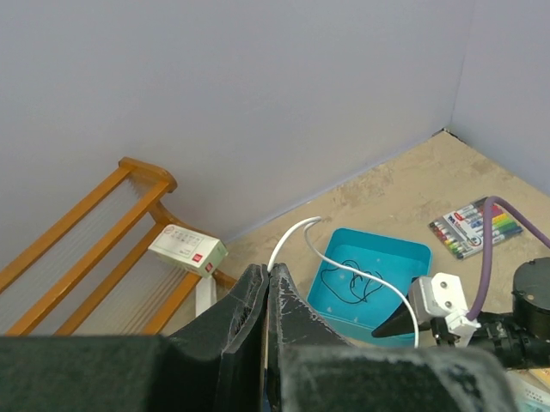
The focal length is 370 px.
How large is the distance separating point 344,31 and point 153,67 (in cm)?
32.5

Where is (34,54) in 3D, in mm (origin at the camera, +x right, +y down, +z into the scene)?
(-287, -181, 450)

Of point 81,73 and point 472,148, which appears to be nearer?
point 81,73

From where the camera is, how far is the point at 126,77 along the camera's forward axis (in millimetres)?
514

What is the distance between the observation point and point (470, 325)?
0.312 meters

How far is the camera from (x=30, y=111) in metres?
0.486

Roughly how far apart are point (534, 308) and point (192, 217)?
1.888 ft

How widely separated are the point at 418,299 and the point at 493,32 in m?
0.658

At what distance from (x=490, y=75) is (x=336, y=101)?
358 mm

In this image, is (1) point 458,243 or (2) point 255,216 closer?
(1) point 458,243

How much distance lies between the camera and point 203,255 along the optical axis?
1.796ft

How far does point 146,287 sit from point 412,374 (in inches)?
25.82

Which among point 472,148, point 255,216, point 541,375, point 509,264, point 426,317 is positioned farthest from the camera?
point 472,148

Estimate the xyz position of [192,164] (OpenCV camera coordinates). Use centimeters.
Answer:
(-14.3, -7.3, 65.3)

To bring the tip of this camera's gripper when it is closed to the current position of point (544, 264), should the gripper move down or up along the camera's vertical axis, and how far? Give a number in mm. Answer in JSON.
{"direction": "down", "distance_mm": 27}

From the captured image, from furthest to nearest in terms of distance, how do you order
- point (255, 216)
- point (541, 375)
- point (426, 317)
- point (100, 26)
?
point (255, 216)
point (541, 375)
point (100, 26)
point (426, 317)

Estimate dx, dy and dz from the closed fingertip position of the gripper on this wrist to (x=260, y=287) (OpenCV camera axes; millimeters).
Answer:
(-2, -2, -36)

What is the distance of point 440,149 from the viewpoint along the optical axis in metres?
0.882

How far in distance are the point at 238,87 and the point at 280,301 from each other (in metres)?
0.550

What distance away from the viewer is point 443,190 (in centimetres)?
79.4

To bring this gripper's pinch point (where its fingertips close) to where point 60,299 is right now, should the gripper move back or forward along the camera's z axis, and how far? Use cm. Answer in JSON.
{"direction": "forward", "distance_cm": 27.5}

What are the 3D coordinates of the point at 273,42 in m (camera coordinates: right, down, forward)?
(-0.002, -0.257, 0.581)

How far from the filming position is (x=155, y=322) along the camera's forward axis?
0.528 meters

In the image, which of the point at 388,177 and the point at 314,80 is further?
the point at 388,177

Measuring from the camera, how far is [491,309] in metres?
0.604

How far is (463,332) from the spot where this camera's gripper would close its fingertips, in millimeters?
255

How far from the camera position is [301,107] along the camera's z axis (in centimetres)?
68.6
